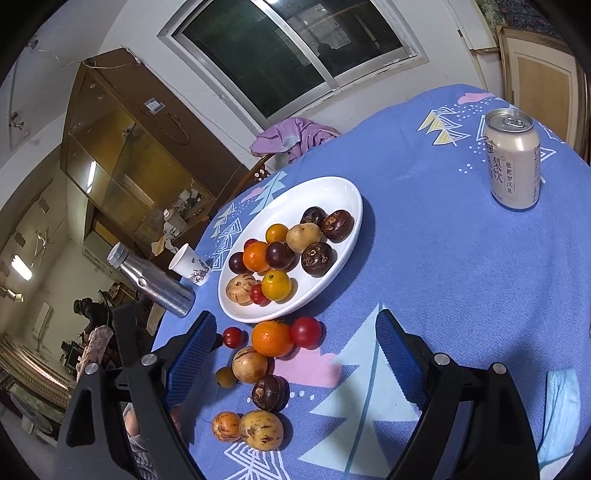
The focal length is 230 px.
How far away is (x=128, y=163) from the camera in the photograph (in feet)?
3.680

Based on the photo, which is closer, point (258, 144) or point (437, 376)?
point (437, 376)

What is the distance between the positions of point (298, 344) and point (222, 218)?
1.781 ft

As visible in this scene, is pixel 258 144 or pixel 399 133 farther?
pixel 258 144

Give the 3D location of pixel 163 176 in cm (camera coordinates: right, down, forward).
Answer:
(-86.5, -48.6, 123.0)

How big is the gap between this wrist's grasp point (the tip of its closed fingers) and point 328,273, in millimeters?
96

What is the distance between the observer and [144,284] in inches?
15.37

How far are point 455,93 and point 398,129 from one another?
174 millimetres

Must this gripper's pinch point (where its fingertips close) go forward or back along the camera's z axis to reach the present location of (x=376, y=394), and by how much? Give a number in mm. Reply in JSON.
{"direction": "forward", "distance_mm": 23}

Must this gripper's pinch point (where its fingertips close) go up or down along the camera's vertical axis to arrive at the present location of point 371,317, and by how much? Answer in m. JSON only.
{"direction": "down", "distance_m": 0.026}

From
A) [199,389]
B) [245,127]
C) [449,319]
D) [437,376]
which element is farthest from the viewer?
[245,127]

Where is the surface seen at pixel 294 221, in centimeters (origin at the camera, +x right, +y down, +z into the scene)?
(-0.4, -5.2, 38.4)

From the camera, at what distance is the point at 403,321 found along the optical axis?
18.0 cm

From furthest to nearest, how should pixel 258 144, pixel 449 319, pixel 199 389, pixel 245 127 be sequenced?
pixel 245 127 → pixel 258 144 → pixel 199 389 → pixel 449 319

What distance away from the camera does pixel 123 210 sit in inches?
58.66

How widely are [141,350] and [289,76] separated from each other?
4.955 feet

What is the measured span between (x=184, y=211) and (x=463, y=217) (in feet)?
5.729

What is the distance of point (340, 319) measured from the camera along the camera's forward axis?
0.731 feet

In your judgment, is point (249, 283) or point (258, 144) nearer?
point (249, 283)

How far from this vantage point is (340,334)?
21.2 centimetres

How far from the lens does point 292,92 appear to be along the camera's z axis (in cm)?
119.4

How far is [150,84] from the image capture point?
0.914 m

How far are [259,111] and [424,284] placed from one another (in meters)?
1.540

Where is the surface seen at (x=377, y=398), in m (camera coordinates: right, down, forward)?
(0.066, 0.120, 0.150)

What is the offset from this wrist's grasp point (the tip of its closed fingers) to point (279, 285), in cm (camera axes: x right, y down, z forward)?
(-2.1, 0.3, 13.2)

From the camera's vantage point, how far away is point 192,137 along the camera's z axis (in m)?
1.163

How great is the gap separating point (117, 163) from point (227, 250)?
1374mm
